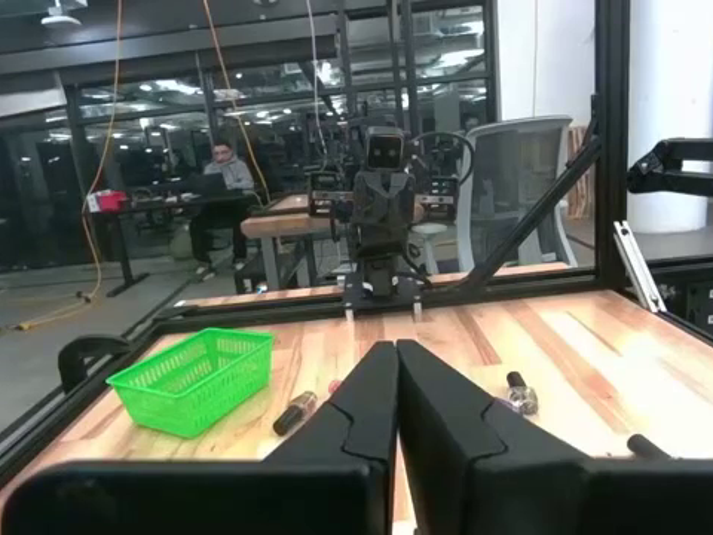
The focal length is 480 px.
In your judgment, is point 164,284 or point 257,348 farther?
point 164,284

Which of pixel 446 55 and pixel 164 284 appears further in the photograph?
pixel 164 284

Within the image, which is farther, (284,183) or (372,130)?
(284,183)

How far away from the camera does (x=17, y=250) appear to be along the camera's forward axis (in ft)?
15.088

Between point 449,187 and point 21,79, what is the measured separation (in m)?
5.047

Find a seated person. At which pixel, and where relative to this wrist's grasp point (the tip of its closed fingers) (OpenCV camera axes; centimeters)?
(222, 170), offset (-110.4, -81.0, 380.2)

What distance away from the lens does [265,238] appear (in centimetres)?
210.2

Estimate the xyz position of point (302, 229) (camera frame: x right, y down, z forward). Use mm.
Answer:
(-232, -161, 2058)

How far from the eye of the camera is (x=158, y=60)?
4.211 meters

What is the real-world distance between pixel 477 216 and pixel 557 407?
1.443 m

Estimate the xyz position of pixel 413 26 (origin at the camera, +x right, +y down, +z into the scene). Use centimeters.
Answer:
(46.8, -197.9, 394.7)

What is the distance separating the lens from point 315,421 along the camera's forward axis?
0.220ft

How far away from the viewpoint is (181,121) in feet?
14.175

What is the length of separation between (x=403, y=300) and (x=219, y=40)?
4.189 meters

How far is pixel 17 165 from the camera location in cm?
442.2

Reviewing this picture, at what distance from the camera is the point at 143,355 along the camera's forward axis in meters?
0.698

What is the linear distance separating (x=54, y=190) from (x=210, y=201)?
5.884 feet

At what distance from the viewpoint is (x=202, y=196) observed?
12.805ft
